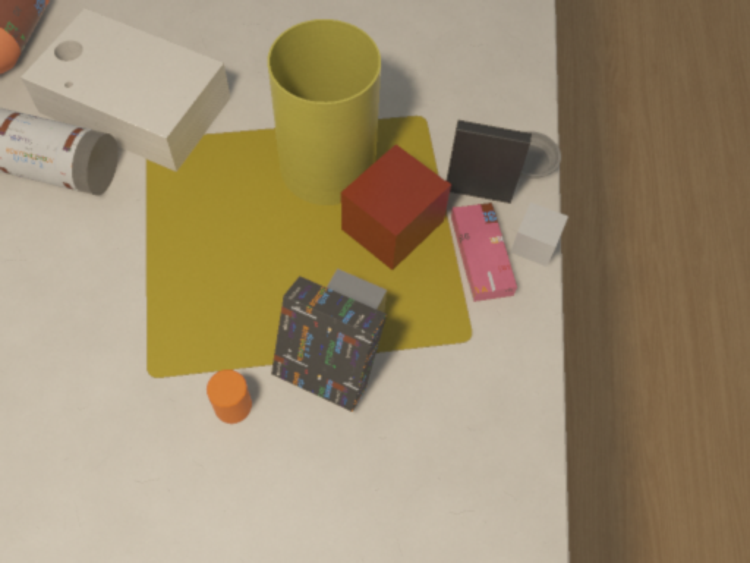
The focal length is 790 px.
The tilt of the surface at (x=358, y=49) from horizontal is 90°.
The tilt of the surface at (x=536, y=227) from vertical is 90°.
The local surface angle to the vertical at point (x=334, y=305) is 68°.
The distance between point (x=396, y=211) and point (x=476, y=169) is 10cm.
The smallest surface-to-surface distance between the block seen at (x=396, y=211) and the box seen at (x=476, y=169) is 3cm.
